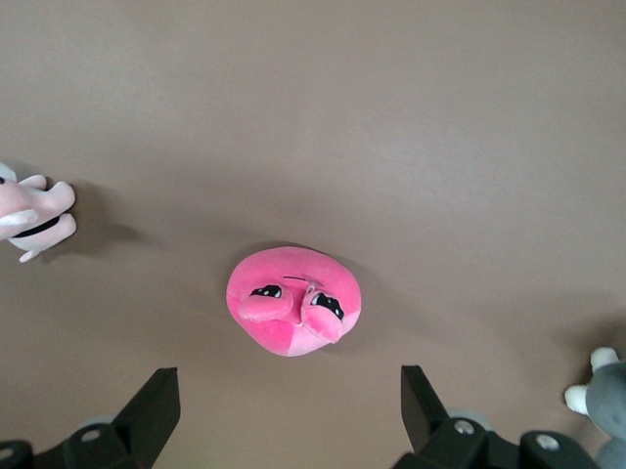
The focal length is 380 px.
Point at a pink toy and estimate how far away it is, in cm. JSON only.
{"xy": [293, 300], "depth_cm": 45.8}
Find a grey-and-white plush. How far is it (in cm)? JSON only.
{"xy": [606, 401], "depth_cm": 52.1}
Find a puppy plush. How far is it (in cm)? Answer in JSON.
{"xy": [34, 218], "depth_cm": 50.9}
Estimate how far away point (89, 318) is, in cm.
65.6
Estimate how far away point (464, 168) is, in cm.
55.4
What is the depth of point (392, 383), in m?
0.62
